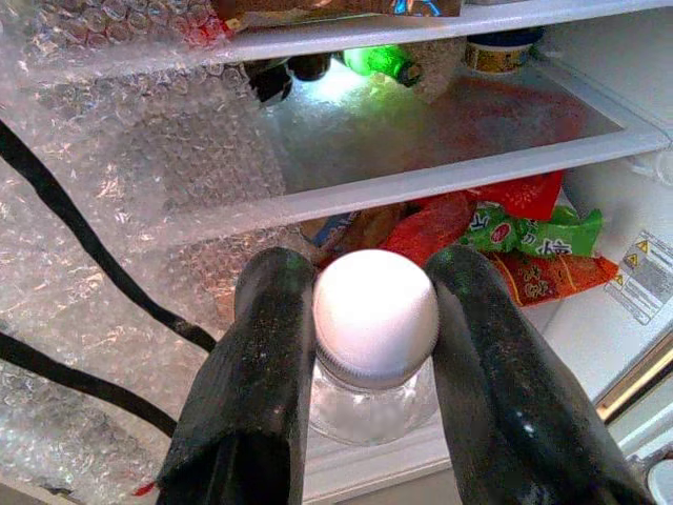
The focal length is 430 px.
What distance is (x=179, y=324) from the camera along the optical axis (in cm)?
28.2

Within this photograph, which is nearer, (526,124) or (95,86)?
(95,86)

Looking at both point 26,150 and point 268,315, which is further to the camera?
point 26,150

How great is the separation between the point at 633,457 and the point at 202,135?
72.1 cm

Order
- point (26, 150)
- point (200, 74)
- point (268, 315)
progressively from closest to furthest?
point (268, 315)
point (26, 150)
point (200, 74)

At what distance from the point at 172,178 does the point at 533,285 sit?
1.528 ft

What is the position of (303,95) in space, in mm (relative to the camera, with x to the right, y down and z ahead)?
(-50, -209, 574)

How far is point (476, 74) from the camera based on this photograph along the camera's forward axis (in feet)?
1.979

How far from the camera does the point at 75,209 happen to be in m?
0.222

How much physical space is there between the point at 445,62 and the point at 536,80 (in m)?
0.132

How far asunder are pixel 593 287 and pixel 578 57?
0.294 meters

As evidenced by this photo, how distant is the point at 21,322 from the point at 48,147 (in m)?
0.088

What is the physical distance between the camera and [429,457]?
71.2 cm

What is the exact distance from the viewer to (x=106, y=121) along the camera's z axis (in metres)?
0.229

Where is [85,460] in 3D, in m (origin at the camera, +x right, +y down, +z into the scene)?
(-0.163, 0.135, 0.271)

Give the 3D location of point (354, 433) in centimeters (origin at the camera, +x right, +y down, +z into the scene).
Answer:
(0.4, 4.8, 11.2)

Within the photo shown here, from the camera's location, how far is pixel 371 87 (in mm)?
584

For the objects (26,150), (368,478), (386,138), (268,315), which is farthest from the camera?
(368,478)

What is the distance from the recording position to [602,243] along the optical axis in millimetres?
567

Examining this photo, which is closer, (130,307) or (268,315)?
(268,315)

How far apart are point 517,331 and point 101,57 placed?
0.244 metres

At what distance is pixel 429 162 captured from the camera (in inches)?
18.68

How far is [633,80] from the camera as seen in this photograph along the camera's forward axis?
46.9 cm
